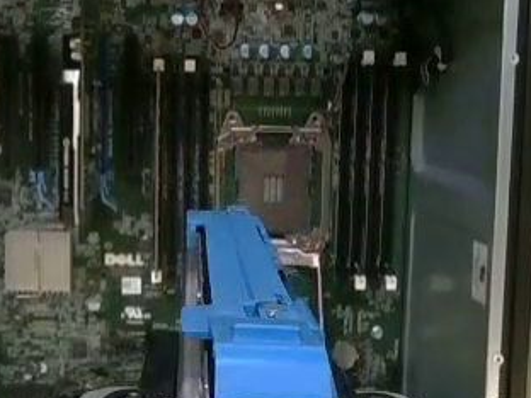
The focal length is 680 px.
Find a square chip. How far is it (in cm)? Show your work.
Pixel: (274, 172)
Edges: (274, 147), (274, 235)
Size in pixels = 235 - 147 = 88 px
Physical size ≈ 6.0 cm
Depth = focal length × physical size / size in pixels = 680 × 6.0 / 88 = 46.4 cm
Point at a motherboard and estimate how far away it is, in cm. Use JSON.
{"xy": [104, 102], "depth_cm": 45.2}
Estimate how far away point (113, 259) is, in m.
0.462
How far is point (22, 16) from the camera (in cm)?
45.2
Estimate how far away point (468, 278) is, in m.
0.364
